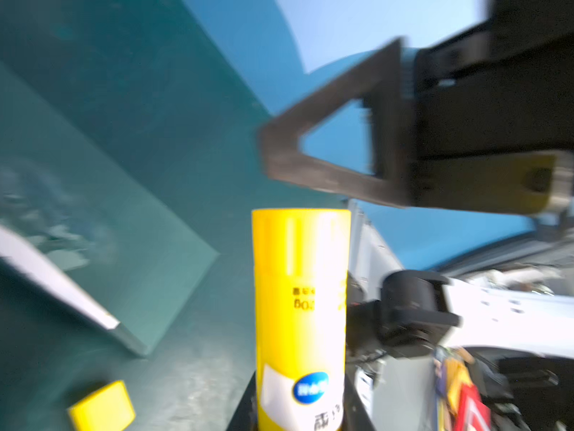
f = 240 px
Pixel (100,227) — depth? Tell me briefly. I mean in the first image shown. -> Roughly 20.1 cm from the viewpoint.
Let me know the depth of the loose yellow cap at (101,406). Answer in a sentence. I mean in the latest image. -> That's 14.9 cm.
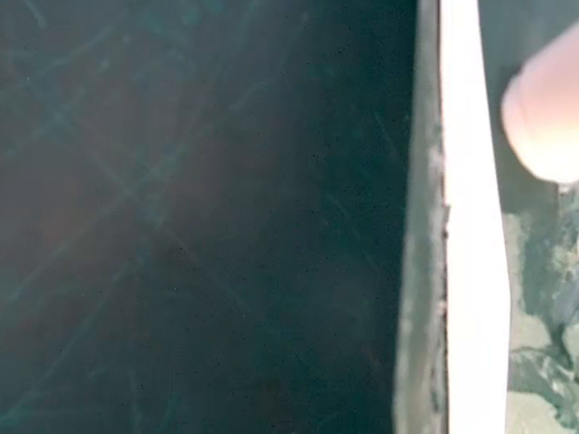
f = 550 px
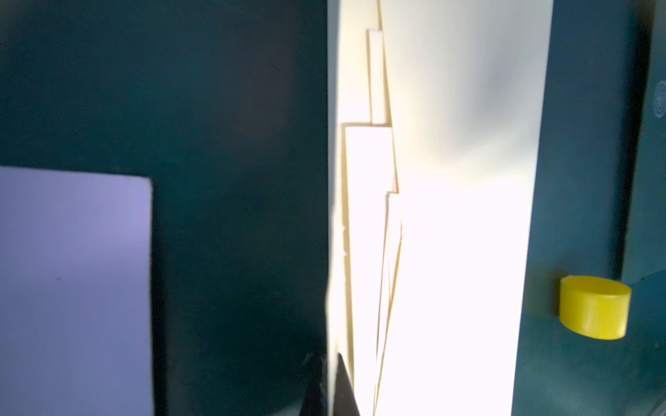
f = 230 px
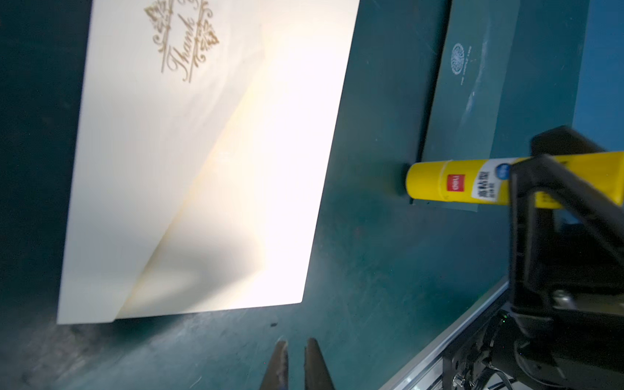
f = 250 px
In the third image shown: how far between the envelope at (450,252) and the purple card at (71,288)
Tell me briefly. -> Around 14.0 cm, point to point.
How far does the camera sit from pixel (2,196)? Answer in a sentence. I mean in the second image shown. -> The camera is 8.6 cm from pixel (2,196).
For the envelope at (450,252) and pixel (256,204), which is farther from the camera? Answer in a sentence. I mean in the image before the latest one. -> The envelope at (450,252) is the more distant one.
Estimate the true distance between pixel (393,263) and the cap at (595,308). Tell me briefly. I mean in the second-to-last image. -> Best guess: 11.8 cm.
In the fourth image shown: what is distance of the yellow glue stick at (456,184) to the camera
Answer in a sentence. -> I'd estimate 16.3 cm.
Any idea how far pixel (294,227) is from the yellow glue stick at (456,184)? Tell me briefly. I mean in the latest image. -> Looks like 10.7 cm.
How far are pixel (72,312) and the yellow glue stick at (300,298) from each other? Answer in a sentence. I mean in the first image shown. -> The distance is about 19.0 cm.
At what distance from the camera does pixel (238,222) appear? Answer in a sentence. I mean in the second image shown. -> I'd say 9.0 cm.
